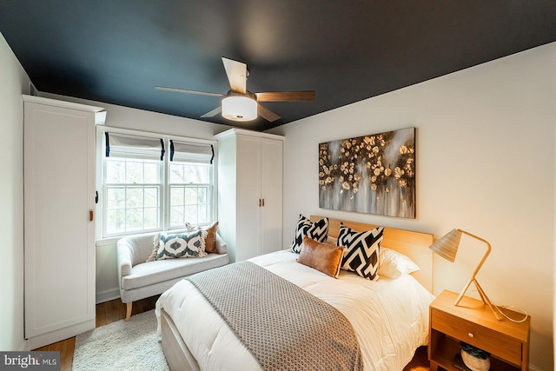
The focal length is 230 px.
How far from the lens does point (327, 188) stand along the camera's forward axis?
320cm

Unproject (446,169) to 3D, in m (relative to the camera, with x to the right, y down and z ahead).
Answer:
(1.59, -0.15, 2.17)

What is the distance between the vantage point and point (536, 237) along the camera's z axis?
1713mm

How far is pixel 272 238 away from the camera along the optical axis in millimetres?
3875

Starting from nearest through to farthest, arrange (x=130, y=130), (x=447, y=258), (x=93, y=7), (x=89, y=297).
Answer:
(x=93, y=7), (x=447, y=258), (x=89, y=297), (x=130, y=130)

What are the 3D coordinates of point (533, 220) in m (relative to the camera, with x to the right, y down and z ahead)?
(1.92, 0.26, 1.72)

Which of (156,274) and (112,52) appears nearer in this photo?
(112,52)

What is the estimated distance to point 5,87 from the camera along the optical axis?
1663 millimetres

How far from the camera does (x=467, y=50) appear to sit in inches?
69.1

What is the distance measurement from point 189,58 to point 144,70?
54 centimetres

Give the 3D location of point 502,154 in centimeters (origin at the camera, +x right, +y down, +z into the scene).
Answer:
(181, -25, 186)

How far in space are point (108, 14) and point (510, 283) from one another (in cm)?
343

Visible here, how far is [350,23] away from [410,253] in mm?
2086

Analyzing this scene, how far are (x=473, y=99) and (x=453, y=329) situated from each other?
1.88 m

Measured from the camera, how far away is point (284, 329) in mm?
1354

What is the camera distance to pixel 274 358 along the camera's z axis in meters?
1.19

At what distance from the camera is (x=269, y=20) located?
145 centimetres

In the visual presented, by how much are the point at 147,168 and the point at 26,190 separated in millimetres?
1397

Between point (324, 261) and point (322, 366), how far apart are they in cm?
98

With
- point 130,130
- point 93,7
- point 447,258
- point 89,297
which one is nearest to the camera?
point 93,7

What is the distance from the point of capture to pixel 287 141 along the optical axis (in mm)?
3912

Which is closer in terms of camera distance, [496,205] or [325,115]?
[496,205]

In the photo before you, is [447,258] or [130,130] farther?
[130,130]
